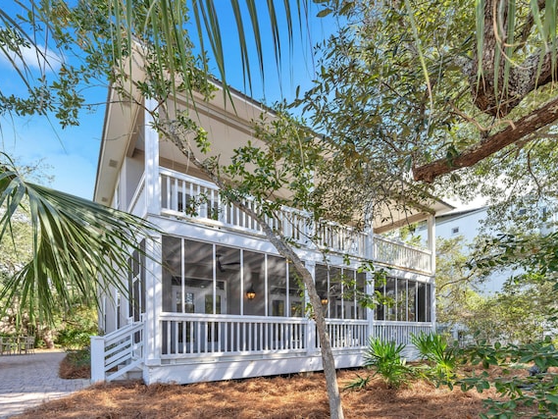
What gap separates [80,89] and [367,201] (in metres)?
4.42

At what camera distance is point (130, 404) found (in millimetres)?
5607

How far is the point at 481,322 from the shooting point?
15.3 m

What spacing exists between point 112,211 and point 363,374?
7.82 metres

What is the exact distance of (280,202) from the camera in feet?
18.0

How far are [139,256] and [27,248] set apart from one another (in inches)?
324

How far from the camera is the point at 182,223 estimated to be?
25.0 ft

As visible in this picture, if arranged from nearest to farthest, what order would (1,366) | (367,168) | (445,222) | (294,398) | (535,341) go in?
(535,341)
(367,168)
(294,398)
(1,366)
(445,222)

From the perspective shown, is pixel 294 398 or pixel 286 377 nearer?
pixel 294 398

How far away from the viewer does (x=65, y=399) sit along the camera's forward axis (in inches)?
233

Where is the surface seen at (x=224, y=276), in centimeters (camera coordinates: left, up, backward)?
(151, -184, -1066)

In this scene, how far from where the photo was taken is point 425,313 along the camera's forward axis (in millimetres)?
14053

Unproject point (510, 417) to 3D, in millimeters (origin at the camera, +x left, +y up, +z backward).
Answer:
(-1290, -1159, -2160)

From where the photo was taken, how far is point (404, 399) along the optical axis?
20.8 feet

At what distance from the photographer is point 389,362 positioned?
713 centimetres

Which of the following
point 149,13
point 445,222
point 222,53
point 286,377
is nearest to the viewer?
point 149,13

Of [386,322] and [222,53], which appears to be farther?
[386,322]

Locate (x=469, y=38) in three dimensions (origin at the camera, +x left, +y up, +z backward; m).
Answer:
(-1.59, 1.42, -3.23)

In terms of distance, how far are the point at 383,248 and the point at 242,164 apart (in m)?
8.08

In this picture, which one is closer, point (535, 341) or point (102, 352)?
point (535, 341)

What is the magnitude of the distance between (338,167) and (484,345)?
2975 millimetres

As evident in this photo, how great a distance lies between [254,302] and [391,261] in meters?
4.84

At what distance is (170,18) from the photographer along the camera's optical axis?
1058 mm
